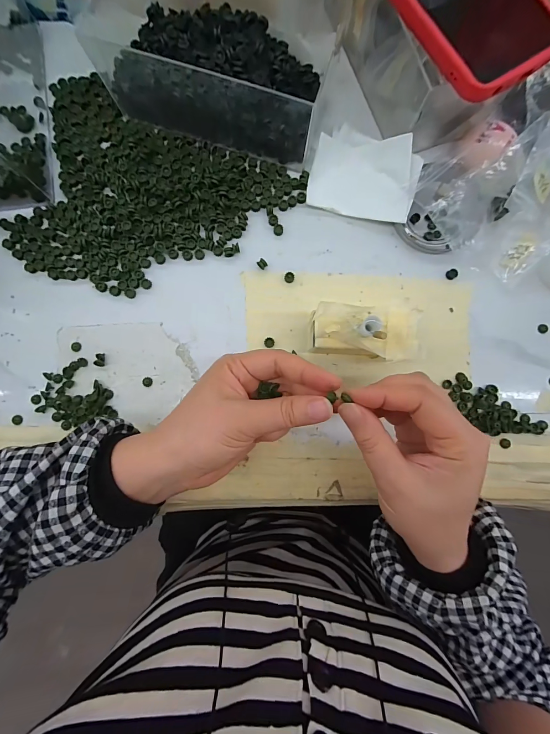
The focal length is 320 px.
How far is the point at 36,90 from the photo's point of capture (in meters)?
0.284

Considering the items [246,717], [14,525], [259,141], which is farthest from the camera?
[259,141]

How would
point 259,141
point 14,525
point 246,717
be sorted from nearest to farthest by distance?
point 246,717
point 14,525
point 259,141

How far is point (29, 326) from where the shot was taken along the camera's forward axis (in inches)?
10.79

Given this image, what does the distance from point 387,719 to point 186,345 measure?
0.268m

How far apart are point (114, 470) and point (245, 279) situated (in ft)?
0.587

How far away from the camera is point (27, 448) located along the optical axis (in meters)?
0.221

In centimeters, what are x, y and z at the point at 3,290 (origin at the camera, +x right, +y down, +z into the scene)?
(-23.5, -6.6, 27.4)

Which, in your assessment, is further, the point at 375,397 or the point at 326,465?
the point at 326,465

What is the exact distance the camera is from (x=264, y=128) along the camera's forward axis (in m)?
0.257

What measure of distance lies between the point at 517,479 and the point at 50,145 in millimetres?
498

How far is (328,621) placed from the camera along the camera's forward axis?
8.26 inches

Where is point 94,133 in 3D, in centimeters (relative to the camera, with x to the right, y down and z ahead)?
(-16.1, -20.9, 28.3)

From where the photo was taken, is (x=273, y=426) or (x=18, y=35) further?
(x=18, y=35)

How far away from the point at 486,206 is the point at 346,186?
126mm

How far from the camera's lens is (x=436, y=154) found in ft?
0.928

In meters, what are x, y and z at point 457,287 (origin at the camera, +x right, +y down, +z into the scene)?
(0.160, -0.070, 0.277)

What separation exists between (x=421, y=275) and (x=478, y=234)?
61 millimetres

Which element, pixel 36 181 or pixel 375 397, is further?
pixel 36 181

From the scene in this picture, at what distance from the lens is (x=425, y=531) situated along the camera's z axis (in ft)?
0.601

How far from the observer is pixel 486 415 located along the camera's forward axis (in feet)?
0.876

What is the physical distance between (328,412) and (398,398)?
1.62 inches

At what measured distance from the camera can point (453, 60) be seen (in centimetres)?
20.8
